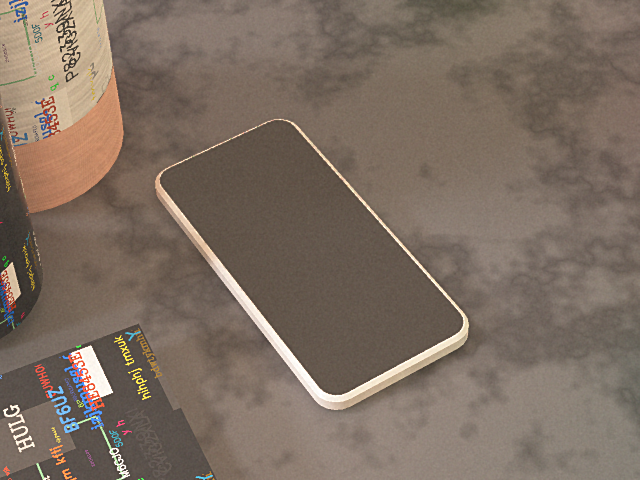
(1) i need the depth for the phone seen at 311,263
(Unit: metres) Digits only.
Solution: 0.644
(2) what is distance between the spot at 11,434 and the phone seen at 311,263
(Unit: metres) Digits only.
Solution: 0.138
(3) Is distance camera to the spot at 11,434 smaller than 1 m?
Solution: yes
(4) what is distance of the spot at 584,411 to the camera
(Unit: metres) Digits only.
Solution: 0.605
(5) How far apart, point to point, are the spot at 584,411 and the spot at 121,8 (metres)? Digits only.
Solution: 0.300
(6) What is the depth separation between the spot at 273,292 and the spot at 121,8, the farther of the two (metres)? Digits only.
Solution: 0.124
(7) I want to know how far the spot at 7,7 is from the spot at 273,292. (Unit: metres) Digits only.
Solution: 0.149
